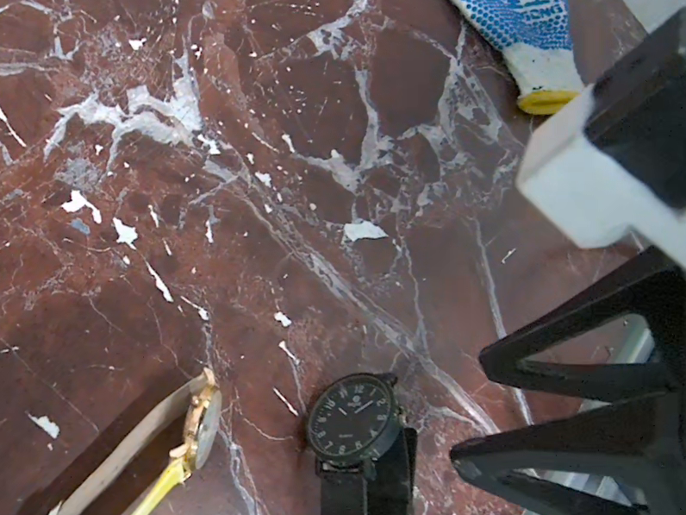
Depth reading at the spot at pixel (386, 208), in cm? Digits only.
34.0
Work out whether the spot at pixel (682, 55) or the spot at pixel (25, 199) is the more distant one.
spot at pixel (25, 199)
What distance separates the spot at pixel (100, 278) from the camera, in cm? Digits only.
22.0
Give me the range from the camera to the spot at pixel (146, 421). (Unit: cm) Digits only.
20.4
Depth estimate for the spot at pixel (385, 147), please. (Unit: cm) Digits only.
35.7
Tell me how far it is between the spot at pixel (513, 19) and the spot at pixel (100, 278). (Unit: cm) Digits only.
35.8
What's the spatial distance between the spot at pixel (682, 55) and the spot at pixel (386, 208), in cm? Digits only.
18.8
What is the depth value of the spot at pixel (513, 19), in cm? Digits only.
46.8
